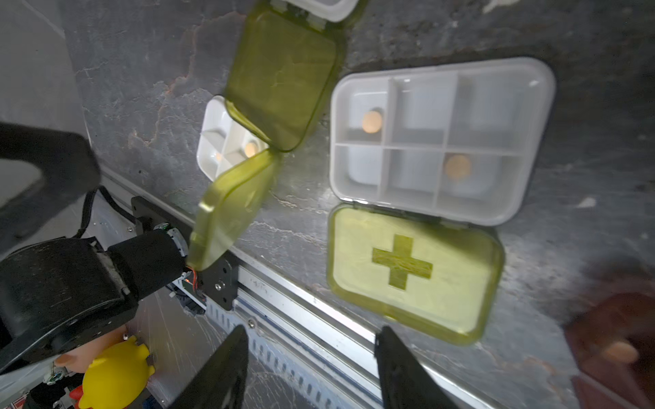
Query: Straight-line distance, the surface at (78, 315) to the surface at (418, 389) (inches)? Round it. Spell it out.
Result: Ten inches
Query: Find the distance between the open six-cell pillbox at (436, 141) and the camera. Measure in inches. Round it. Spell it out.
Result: Four inches
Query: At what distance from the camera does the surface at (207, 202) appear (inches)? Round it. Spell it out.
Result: Four inches
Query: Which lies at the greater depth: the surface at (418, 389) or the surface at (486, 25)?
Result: The surface at (486, 25)
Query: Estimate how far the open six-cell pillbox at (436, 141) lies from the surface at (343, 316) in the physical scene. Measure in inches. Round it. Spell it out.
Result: Six inches
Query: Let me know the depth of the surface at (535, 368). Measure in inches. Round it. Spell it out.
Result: Five inches
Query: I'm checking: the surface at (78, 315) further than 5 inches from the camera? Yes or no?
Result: Yes
